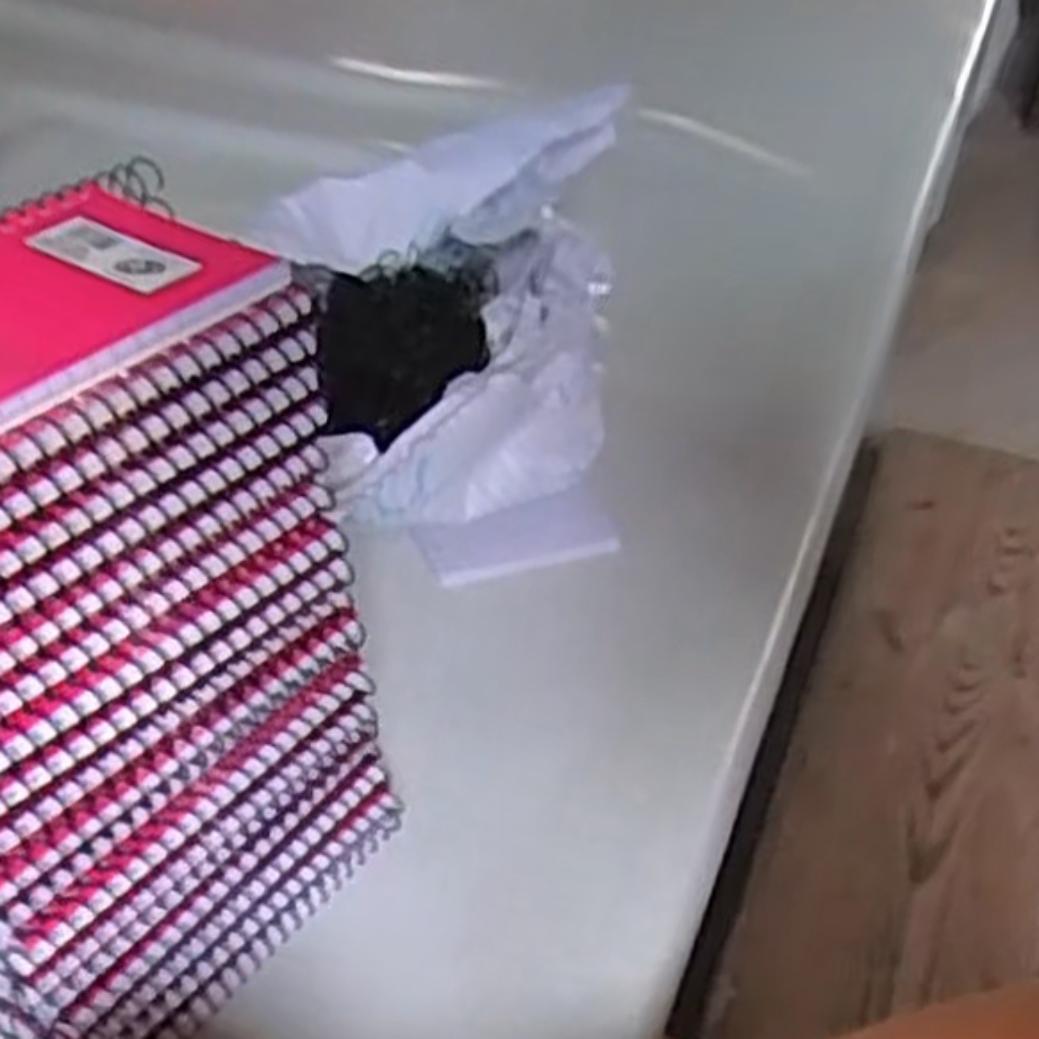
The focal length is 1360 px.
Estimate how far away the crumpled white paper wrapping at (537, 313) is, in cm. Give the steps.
Opposite edges: (459, 131), (459, 585)
Actual span ≈ 19.7 cm
Span in pixels = 585 − 131 = 454 px
Distance = focal length × actual span ÷ span in pixels = 1360 × 19.7 ÷ 454 = 59.0 cm
